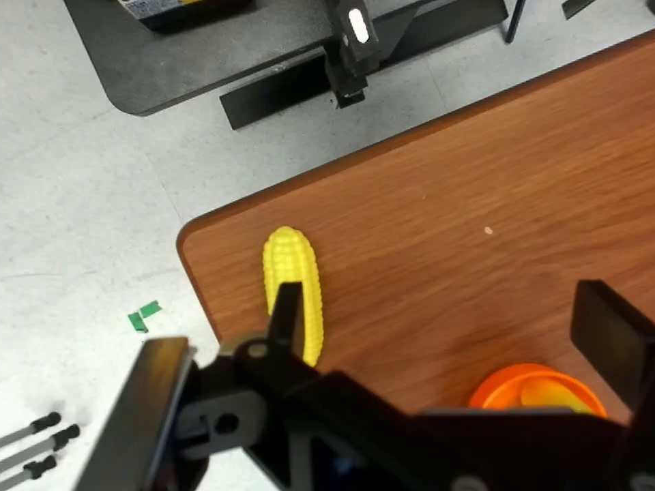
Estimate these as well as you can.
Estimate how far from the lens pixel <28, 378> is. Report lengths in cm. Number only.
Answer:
103.6
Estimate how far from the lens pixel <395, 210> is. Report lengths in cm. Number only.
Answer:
32.7
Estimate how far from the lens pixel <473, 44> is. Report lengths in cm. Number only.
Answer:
96.3
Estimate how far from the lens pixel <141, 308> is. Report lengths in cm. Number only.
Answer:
102.1
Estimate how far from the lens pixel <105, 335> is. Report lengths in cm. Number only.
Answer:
102.7
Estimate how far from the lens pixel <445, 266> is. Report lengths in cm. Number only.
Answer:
33.4
